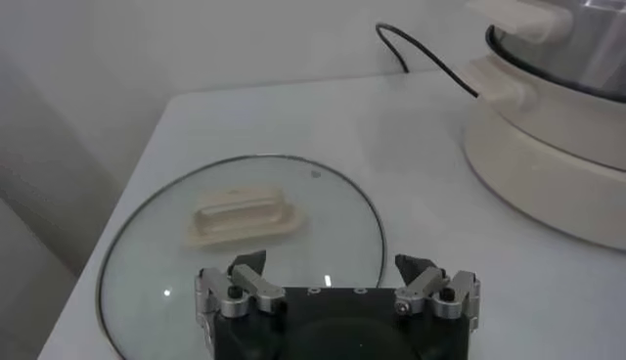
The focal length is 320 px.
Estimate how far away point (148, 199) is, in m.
0.39
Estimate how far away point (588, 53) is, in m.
0.24
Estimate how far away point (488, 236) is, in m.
0.33
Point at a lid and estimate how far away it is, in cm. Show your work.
Pixel: (329, 254)
Opposite edges: (99, 307), (364, 194)
Apparent span = √((364 − 99)² + (307 − 194)²) = 288 px
Actual span ≈ 28.6 cm
Distance from the camera = focal length × actual span ÷ apparent span = 320 × 28.6 ÷ 288 = 31.8 cm
